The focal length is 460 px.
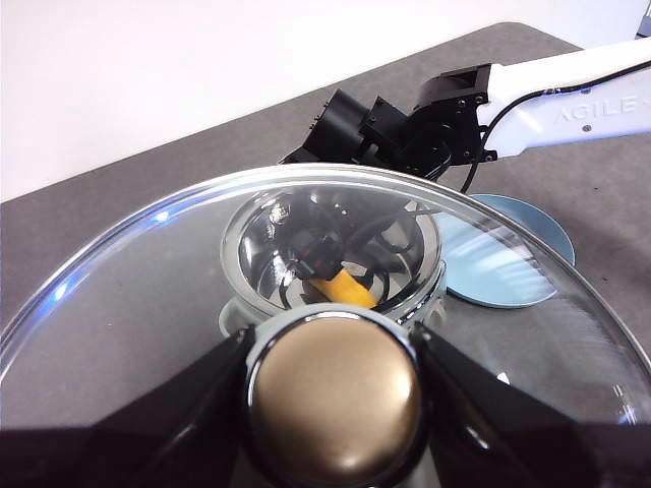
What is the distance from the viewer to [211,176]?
794 millimetres

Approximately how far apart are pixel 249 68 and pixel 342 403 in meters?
0.871

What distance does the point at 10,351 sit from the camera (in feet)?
0.495

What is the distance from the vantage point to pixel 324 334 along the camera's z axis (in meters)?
0.106

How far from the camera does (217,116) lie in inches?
35.44

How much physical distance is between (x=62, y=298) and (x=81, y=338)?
1.6 centimetres

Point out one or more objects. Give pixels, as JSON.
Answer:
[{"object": "lid", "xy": [152, 314]}, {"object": "corn", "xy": [346, 291]}]

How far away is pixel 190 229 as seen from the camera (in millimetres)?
183

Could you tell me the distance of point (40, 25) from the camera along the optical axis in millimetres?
654

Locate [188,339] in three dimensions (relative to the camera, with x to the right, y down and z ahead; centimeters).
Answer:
(-5.9, 3.9, 18.9)

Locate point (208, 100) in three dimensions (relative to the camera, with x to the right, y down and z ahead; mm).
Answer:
(-234, -271, 869)

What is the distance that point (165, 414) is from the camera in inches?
3.27

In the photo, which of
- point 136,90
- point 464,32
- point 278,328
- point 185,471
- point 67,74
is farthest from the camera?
point 464,32

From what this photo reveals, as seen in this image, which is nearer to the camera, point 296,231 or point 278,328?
point 278,328

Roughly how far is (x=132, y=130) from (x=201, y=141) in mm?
119

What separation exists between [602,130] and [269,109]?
26.83 inches

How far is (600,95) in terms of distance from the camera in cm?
35.6

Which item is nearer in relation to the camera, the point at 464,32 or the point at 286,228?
the point at 286,228
